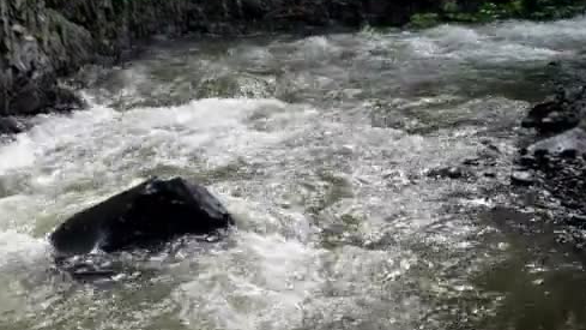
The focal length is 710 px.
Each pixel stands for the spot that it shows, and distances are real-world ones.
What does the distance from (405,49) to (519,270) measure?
797 centimetres

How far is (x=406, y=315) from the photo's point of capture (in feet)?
15.3

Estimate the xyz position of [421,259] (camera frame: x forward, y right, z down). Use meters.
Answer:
(5.36, 0.96, 0.71)

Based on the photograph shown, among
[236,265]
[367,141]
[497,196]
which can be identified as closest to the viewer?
[236,265]

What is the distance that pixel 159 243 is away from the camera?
5.61 meters

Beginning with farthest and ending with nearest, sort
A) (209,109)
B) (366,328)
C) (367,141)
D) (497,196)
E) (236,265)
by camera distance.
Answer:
1. (209,109)
2. (367,141)
3. (497,196)
4. (236,265)
5. (366,328)

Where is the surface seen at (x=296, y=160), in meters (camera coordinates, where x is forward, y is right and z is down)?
(7.54, 0.04, -0.05)

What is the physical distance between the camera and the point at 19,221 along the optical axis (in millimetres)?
6148

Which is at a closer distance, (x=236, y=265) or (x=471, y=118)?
(x=236, y=265)

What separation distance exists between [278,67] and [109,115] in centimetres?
334

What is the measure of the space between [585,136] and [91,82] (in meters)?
6.98

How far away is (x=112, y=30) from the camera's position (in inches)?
482

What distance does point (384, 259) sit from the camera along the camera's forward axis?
5389 millimetres

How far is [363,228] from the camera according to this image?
592 centimetres

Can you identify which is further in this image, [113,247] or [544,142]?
[544,142]

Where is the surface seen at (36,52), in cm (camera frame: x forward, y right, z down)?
(981, -359, -158)

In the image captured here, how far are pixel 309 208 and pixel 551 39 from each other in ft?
27.2

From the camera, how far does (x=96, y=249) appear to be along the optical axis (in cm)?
545

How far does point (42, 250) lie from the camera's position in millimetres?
5542

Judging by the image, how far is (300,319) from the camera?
182 inches

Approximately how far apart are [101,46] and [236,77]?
2549 mm

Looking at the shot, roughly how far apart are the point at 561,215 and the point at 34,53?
722 centimetres

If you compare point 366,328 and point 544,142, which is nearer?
point 366,328
